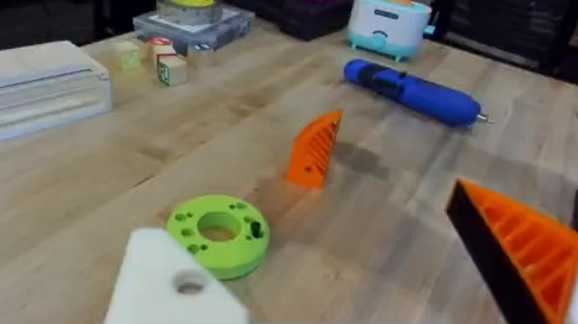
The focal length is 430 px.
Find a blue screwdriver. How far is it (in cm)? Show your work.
Location: (440, 101)
Edge pixels: (346, 65), (489, 122)
Span in the image = sqrt((489 - 346)**2 + (122 - 65)**2) = 154 px
Physical span ~ 22.6 cm
Distance from the camera = focal length * physical span / span in the image = 430 * 22.6 / 154 = 63.1 cm
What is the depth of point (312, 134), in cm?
43.4
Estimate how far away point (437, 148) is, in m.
0.559
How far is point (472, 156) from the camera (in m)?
0.552
